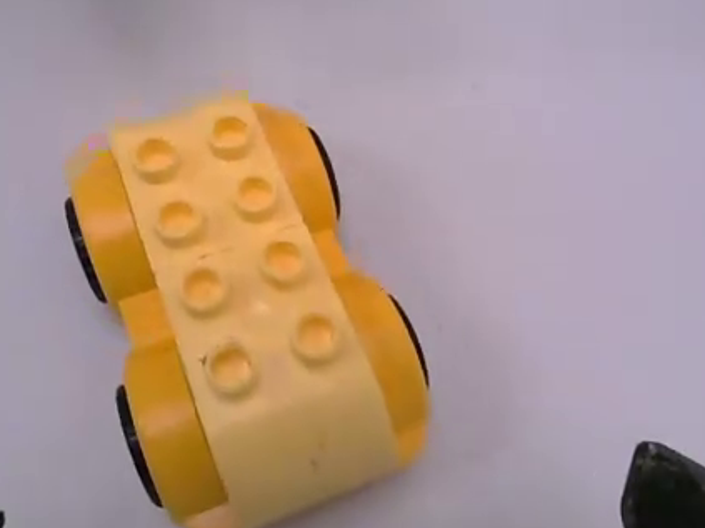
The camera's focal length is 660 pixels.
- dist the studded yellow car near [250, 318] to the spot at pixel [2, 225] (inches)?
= 3.5
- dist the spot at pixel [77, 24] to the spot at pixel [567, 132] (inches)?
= 6.1
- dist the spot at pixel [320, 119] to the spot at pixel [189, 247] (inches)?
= 3.1
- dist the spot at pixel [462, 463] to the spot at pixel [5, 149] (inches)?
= 5.8
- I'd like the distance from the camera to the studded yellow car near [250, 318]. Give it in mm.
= 120
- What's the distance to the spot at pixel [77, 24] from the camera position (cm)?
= 19.9
